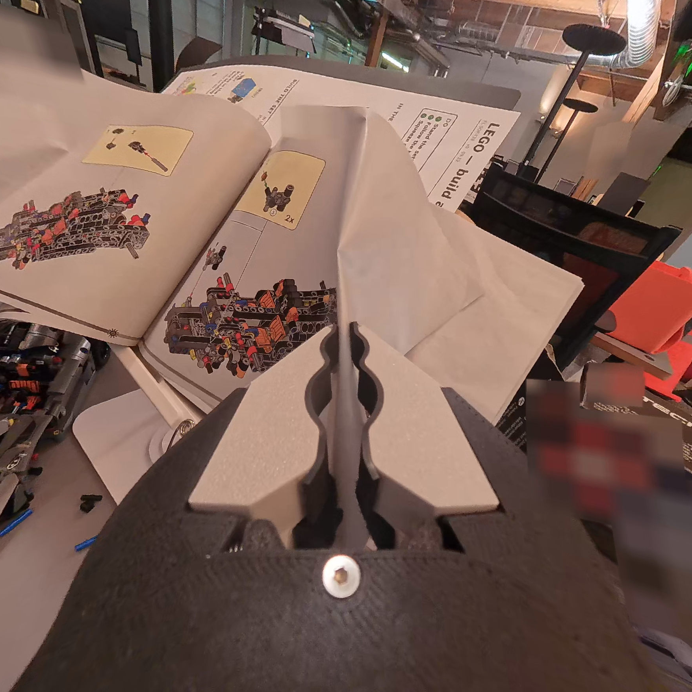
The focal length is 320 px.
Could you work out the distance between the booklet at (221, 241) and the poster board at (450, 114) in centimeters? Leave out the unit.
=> 19.6
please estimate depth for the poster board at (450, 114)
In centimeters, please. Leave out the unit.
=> 24.5
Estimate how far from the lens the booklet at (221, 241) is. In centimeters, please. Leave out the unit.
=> 23.5
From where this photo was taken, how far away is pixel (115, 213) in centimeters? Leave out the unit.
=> 23.1
